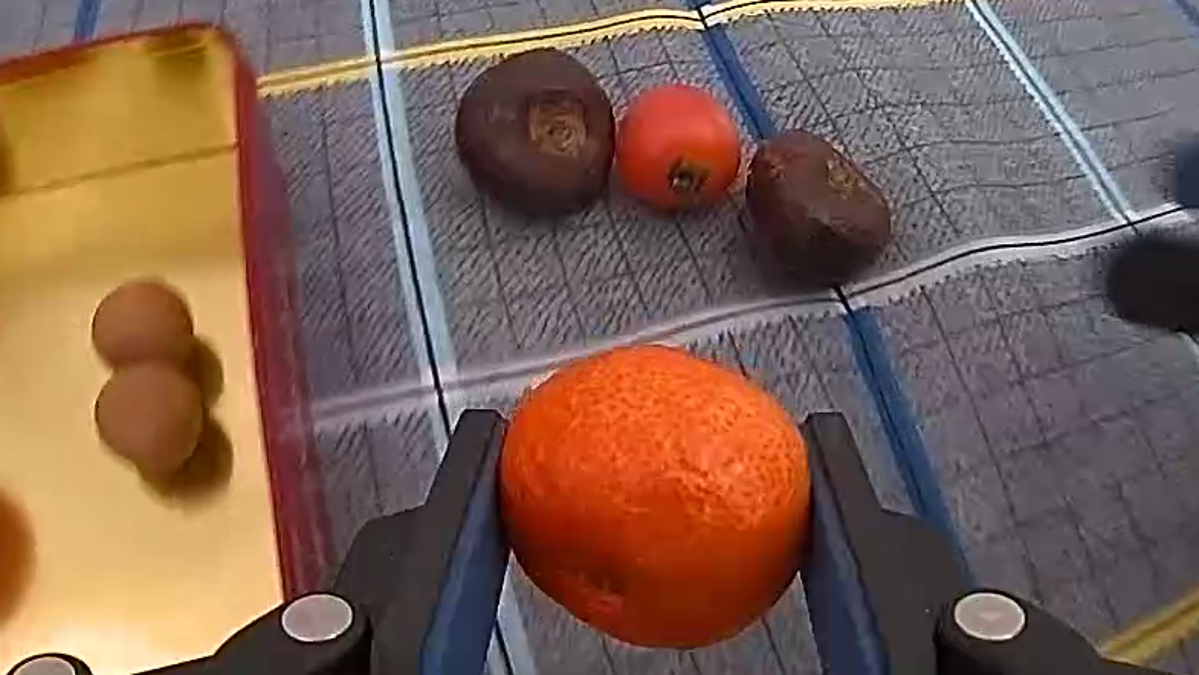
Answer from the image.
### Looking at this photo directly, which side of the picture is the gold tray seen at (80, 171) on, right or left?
left

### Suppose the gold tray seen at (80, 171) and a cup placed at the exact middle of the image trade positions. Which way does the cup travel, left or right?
left

